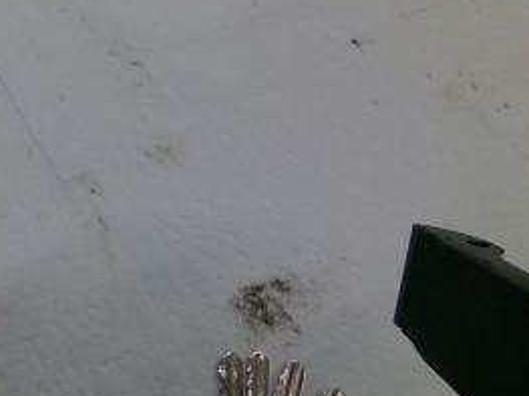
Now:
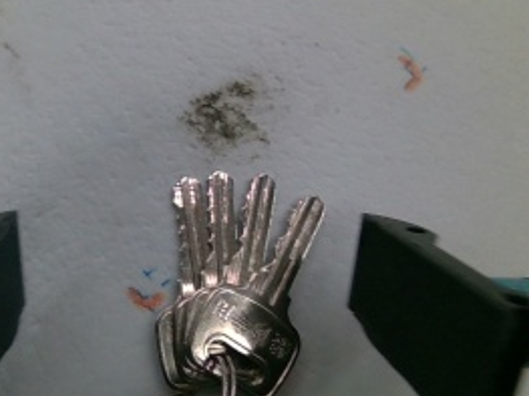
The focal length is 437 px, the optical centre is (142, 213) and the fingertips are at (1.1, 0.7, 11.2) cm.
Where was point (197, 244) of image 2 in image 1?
out of view
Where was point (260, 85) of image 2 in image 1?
[297, 284]
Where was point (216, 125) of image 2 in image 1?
[258, 312]
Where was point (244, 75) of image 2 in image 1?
[284, 274]
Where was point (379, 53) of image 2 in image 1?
[394, 273]
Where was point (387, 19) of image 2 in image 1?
[401, 246]
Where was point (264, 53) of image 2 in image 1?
[301, 259]
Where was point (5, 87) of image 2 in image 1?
[94, 252]
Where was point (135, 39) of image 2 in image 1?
[200, 231]
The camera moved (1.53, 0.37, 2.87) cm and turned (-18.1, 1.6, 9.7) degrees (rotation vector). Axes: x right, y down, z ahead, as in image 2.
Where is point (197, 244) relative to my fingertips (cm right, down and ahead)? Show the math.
In image 1: out of view, so can't triangulate
Depth ~ 10.9 cm
Right of the camera = (x - centre x) * depth / focal length = (197 - 142) * 10.9 / 437 = 1.4 cm
Down from the camera = (y - centre y) * depth / focal length = (244 - 213) * 10.9 / 437 = 0.8 cm
From the fingertips = (right, down, depth) - fingertips = (1.4, 0.8, 10.9) - (1.1, 0.7, 11.2) = (0.3, 0.1, -0.3) cm
Is that point where the fingertips would close? yes
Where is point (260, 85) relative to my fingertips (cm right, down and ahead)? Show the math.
In image 1: (297, 284)
Lens distortion: small
Corrected for the turn = (297, 284) rotated by (18.1, -1.6, -9.7) degrees = (283, 119)
Shift in y = 119 - 85 = 34 px
Pixels from centre = 119 - 213 = -94 px
Depth = (focal length * move down - pixels from centre * move ahead) / shift = (437 * 0.37 - (-94) * 2.87) / 34 = (161.69 - (-269.78)) / 34 = 431.47 / 34 = 12.7 cm
Right of the camera = (x - centre x) * depth / focal length = (260 - 142) * 12.7 / 437 = 3.4 cm
Down from the camera = (y - centre y) * depth / focal length = (85 - 213) * 12.7 / 437 = -3.7 cm
From the fingertips = (right, down, depth) - fingertips = (3.4, -3.7, 12.7) - (1.1, 0.7, 11.2) = (2.3, -4.4, 1.5) cm
Is that point where the fingertips would close? no
